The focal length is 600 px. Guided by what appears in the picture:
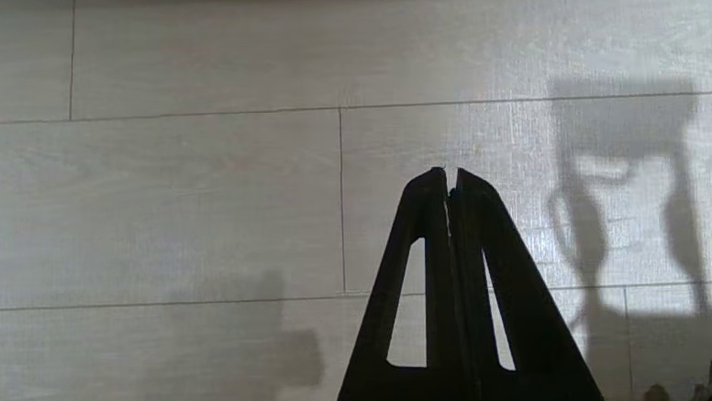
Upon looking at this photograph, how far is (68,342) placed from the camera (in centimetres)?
63.1

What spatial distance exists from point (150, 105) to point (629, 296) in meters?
0.537

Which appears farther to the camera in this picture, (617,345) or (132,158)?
(132,158)

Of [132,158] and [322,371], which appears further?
[132,158]

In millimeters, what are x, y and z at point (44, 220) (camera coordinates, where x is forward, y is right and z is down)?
(650, -327, 22)

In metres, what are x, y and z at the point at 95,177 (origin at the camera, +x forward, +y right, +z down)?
(0.650, -0.273, -0.024)

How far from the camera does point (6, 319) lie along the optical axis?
64.1 cm

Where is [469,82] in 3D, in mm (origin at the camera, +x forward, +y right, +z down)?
(625, 120, -125)

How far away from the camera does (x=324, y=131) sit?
63.3cm

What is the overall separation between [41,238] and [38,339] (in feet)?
0.347

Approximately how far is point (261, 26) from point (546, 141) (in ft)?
1.069

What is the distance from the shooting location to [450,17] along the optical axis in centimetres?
63.5

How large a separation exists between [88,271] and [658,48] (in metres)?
0.641

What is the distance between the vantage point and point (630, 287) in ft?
1.919

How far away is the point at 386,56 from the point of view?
63.7 cm

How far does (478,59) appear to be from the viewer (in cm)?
62.7

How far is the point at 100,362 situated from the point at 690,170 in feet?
2.098

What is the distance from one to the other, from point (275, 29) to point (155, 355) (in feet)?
1.191

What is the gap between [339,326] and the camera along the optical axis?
0.607 meters

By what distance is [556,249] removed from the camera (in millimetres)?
598

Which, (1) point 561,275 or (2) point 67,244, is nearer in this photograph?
(1) point 561,275
